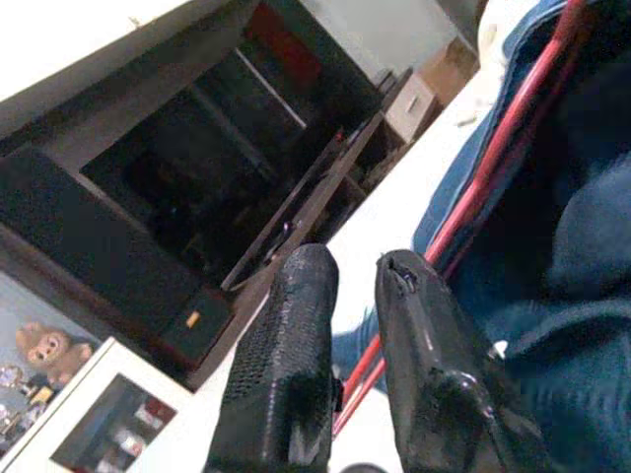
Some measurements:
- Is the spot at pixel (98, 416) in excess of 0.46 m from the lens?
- Yes
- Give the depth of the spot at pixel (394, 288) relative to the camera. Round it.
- Somewhere near 8 cm.
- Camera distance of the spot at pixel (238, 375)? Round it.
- That's 6 cm.
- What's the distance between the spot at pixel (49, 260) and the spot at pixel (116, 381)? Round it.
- The distance is about 38 cm.
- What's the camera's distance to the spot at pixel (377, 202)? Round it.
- Looks like 77 cm.
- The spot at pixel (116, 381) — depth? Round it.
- It's roughly 107 cm from the lens.
